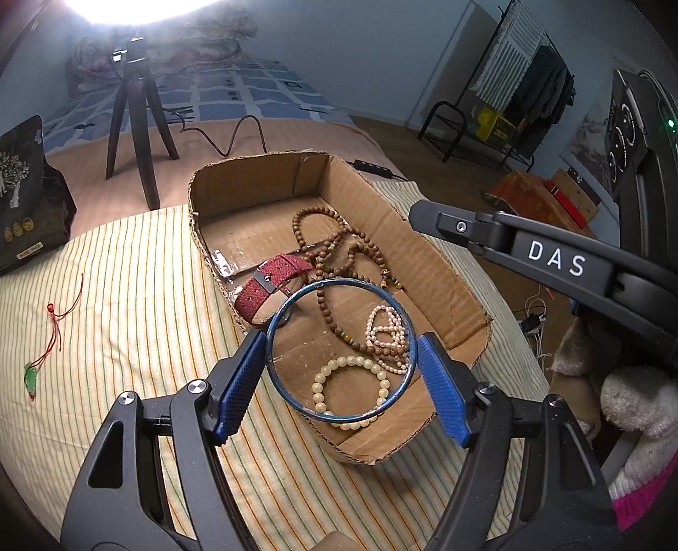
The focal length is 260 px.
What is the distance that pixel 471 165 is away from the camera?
1.810m

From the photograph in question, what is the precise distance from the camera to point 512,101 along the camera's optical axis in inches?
57.13

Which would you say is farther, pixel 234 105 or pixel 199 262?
pixel 234 105

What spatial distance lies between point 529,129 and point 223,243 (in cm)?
249.0

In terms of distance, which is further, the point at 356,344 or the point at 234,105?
the point at 234,105

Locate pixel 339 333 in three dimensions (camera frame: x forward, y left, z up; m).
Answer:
(0.207, 0.001, -0.052)

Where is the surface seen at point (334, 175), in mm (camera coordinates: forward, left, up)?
(290, 7, 108)

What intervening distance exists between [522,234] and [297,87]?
92.7 centimetres

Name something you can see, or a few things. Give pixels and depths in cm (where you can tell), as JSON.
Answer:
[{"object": "cardboard box", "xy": [445, 271], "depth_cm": 22.7}, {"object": "green pendant", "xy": [30, 379]}, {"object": "pearl bracelet", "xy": [388, 331]}, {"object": "tripod", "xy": [136, 110]}, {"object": "stuffed toy", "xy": [636, 407]}, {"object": "thin blue bangle", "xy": [293, 305]}]

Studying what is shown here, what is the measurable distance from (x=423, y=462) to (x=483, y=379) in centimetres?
11.7

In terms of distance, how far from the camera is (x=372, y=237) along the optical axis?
0.277m

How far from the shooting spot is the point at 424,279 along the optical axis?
24.4 cm

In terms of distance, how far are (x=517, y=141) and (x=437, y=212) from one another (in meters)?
2.481

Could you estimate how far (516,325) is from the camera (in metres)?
0.310

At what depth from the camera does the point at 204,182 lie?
0.208 metres

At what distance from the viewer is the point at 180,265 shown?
20.5cm

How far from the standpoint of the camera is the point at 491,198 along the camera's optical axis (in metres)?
1.385
